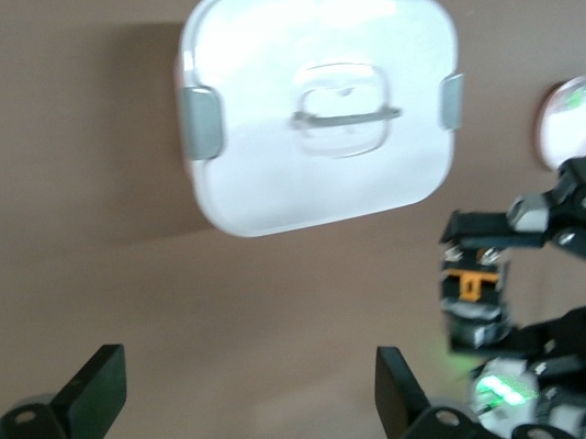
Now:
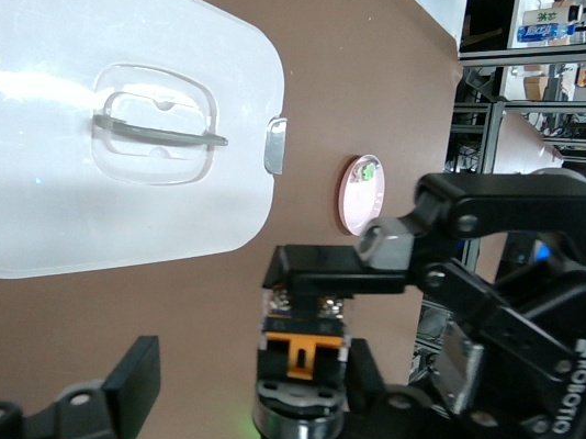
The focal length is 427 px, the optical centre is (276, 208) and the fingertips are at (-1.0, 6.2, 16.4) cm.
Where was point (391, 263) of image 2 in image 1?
[531, 228]
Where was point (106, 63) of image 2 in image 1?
[298, 70]
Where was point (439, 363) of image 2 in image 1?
out of view
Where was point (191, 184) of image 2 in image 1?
[374, 152]
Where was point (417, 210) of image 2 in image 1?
[556, 187]
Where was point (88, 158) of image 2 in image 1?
[293, 146]
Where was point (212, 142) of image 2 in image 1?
[387, 116]
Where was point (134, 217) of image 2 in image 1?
[332, 184]
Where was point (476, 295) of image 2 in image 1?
out of view
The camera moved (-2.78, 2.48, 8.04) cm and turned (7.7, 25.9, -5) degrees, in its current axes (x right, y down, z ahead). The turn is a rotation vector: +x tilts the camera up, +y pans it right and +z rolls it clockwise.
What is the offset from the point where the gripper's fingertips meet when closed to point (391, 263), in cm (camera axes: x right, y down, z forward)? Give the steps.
In image 1: (531, 228)
Lens distortion: small
Corrected for the turn = (531, 228) rotated by (-7.7, -25.9, 5) degrees = (310, 292)
Parallax in x = 310 - 391 = -81 px
Pixels from centre = 310 - 276 = 34 px
Depth = (focal length · move right - pixels from centre · move ahead) / parallax = (427 · (-2.78) - 34 · 8.04) / (-81) = (-1187.06 - 273.36) / (-81) = -1460.42 / (-81) = 18.0 cm
Right of the camera = (x - centre x) · depth / focal length = (391 - 276) · 18.0 / 427 = 4.8 cm
Down from the camera = (y - centre y) · depth / focal length = (263 - 208) · 18.0 / 427 = 2.3 cm
From the fingertips = (right, down, depth) - fingertips = (4.8, 2.3, 18.0) - (-1.0, 6.2, 16.4) = (5.8, -3.9, 1.6) cm
Between the fingers? no
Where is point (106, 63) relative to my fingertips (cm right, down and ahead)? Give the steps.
In image 1: (298, 70)
Lens distortion: small
Corrected for the turn = (298, 70) rotated by (-7.7, -25.9, 5) degrees = (109, 118)
Parallax in y = 118 - 63 = 55 px
Pixels from centre = 118 - 208 = -90 px
Depth = (focal length · move down - pixels from centre · move ahead) / parallax = (427 · 2.48 - (-90) · 8.04) / 55 = (1058.96 - (-723.6)) / 55 = 1782.56 / 55 = 32.4 cm
Right of the camera ≈ -13.0 cm
Down from the camera ≈ -11.2 cm
From the fingertips = (right, down, depth) - fingertips = (-13.0, -11.2, 32.4) - (-1.0, 6.2, 16.4) = (-12.0, -17.4, 16.0) cm
Between the fingers? no
